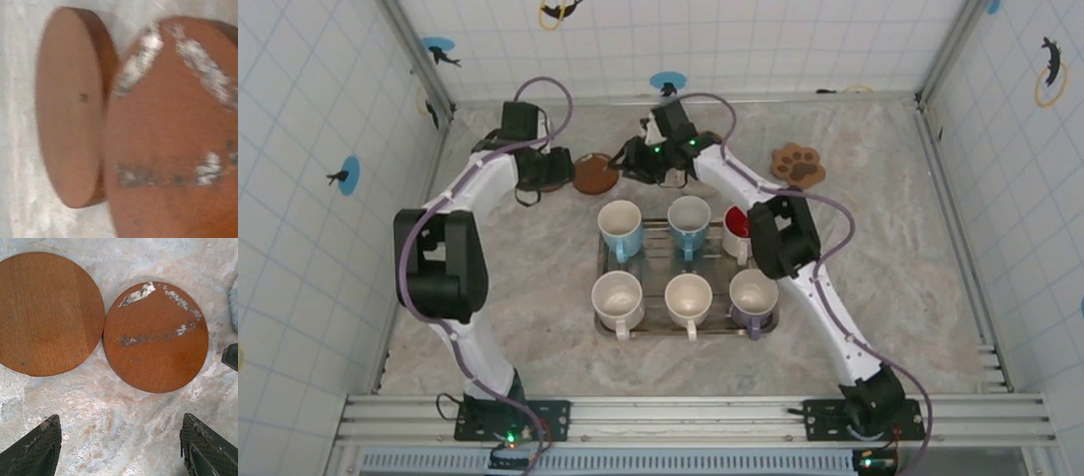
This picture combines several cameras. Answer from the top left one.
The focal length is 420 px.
What's the distance to the surface at column 111, row 84 from the camera position?
A) 304 mm B) 181 mm C) 858 mm D) 511 mm
B)
What's the camera's distance to the surface at column 164, row 192?
A) 76 mm B) 148 mm C) 106 mm
B)
Depth of the surface at column 106, row 193 from the viewer?
A) 348 mm B) 107 mm C) 193 mm
C)
Tell me how far into the scene the surface at column 237, row 78 sits, measured from the camera.
A) 112 mm B) 204 mm C) 369 mm D) 670 mm
A)
I need to know if the surface at column 161, row 121 is closer than 400 mm to the camera.
A) No B) Yes
B)
Which has the lower depth value, the surface at column 113, row 178 or the surface at column 161, row 72?
A) the surface at column 161, row 72 B) the surface at column 113, row 178
A)
